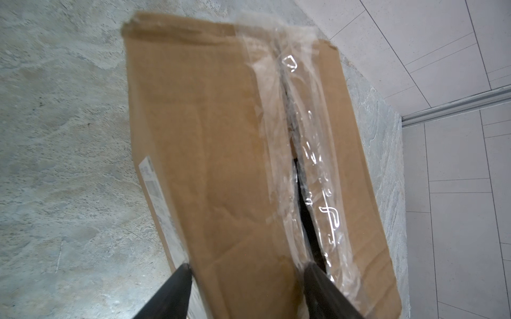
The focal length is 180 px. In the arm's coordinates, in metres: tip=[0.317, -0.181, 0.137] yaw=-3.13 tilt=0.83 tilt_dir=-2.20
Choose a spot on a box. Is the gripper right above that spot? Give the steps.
Box: pixel (219, 105)
Going straight down, the gripper lands at: (245, 273)
Gap right in the picture ≈ -0.024 m
Gap up in the picture ≈ 0.074 m
Picture right, in the arm's axes = (cos(yaw), sin(yaw)) = (cos(-3.13), sin(-3.13)) = (-1.000, -0.012)
Picture up, in the arm's axes = (-sin(yaw), cos(yaw)) = (0.012, -1.000)
Move = gap right × picture right + gap up × picture up = -0.024 × (-1.000, -0.012) + 0.074 × (0.012, -1.000) = (0.025, -0.074) m
Target = tip + move = (0.317, -0.181) + (0.025, -0.074) = (0.342, -0.255) m
Length of the move = √(0.025² + (-0.074)²) = 0.078 m
Lined up (within 0.02 m)? 0.078 ≥ 0.02, so no
